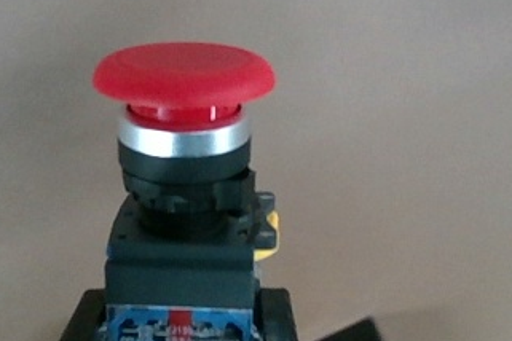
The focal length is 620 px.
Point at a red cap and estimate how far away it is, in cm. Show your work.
Position in the image: (177, 86)
Opposite edges: (94, 86), (273, 86)
Size in pixels = 273 − 94 = 179 px
Physical size ≈ 3.9 cm
Distance = focal length × physical size ÷ size in pixels = 620 × 3.9 ÷ 179 = 13.5 cm
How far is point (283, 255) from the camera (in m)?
0.396
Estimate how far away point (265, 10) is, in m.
0.342
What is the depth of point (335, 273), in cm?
40.1
